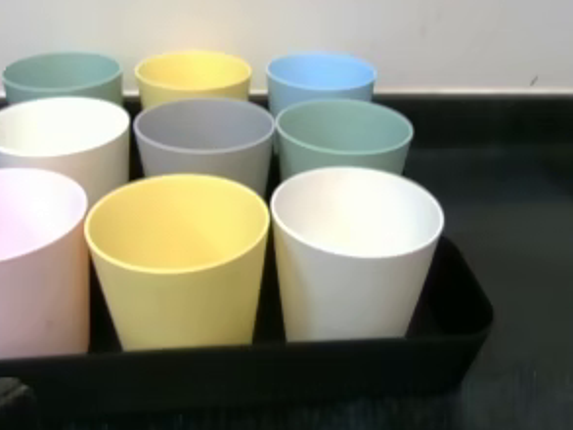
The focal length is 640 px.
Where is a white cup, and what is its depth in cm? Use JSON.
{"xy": [354, 215], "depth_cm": 30.9}
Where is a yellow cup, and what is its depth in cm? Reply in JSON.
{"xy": [176, 227], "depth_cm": 29.4}
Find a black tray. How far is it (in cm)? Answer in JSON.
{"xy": [104, 382], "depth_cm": 26.2}
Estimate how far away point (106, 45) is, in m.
0.46
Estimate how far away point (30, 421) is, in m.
0.11
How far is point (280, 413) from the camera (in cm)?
28.8
